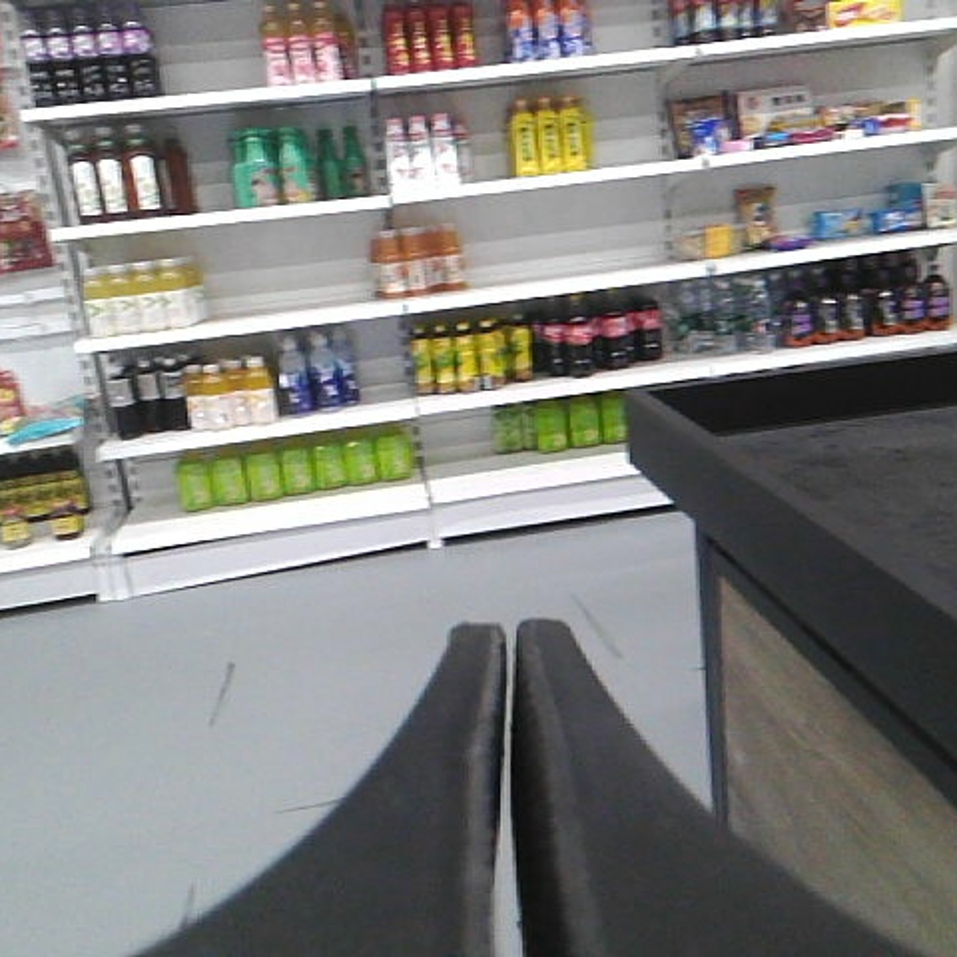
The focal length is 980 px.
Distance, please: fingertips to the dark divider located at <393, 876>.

That's about 5.4cm.

